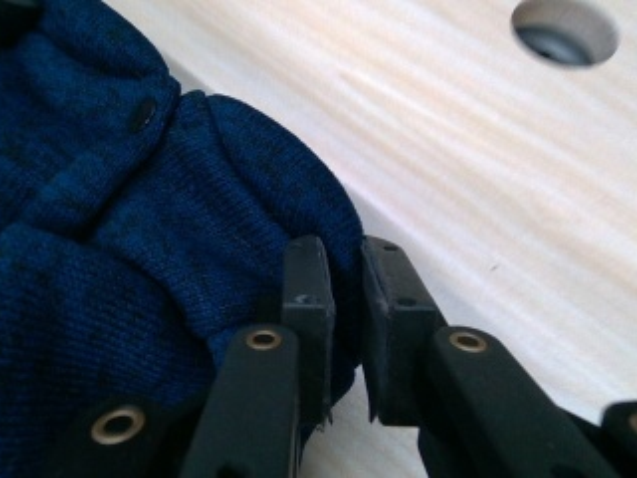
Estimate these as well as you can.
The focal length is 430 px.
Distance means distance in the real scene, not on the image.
The distance from pixel x=60, y=220 to pixel x=383, y=236 is 108 mm.
The dark button located at x=144, y=112 appears at a camera distance of 121 mm.
Measured from the camera, pixel x=14, y=239 is 85 mm away.
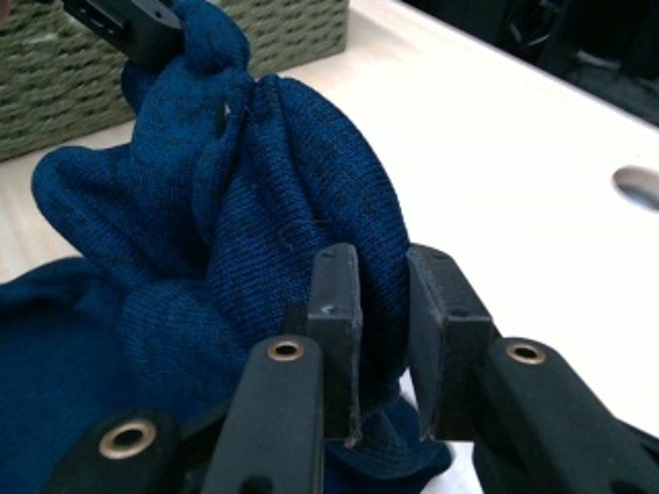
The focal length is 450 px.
The distance from pixel x=58, y=95 to the garment located at x=239, y=225 is 280 mm.
The garment located at x=239, y=225 appears at a camera distance of 99 mm.
Measured from the camera, pixel x=99, y=66 is 308 mm away.
